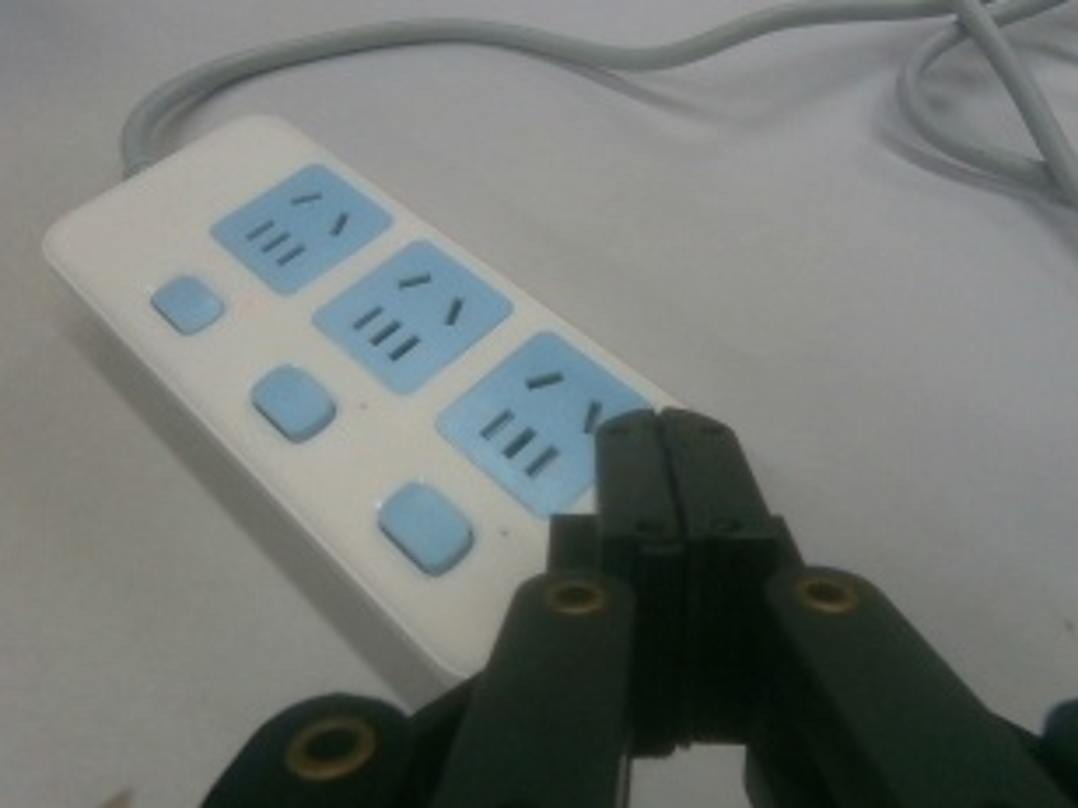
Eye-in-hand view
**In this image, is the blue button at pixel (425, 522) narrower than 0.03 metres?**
yes

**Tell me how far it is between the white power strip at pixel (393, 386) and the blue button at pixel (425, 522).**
roughly 0.033 metres

